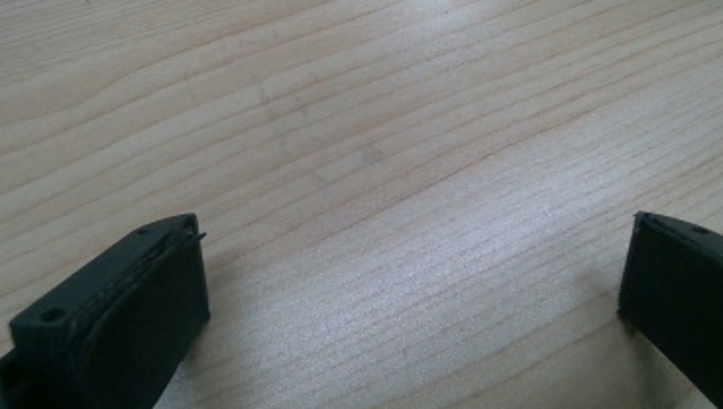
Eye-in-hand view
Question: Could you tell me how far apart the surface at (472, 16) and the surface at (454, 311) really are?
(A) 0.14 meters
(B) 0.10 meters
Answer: (B)

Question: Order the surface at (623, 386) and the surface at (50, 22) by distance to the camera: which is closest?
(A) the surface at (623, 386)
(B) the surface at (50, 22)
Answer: (A)

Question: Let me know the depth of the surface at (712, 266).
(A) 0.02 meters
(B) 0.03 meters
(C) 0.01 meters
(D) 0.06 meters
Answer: (D)

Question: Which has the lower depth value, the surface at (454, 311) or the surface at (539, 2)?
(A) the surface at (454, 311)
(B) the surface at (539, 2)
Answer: (A)

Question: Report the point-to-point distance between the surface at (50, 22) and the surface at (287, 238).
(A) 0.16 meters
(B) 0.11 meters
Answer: (B)

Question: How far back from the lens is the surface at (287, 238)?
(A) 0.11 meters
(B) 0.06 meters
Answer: (A)

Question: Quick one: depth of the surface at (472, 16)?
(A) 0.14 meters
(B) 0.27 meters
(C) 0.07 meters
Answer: (A)

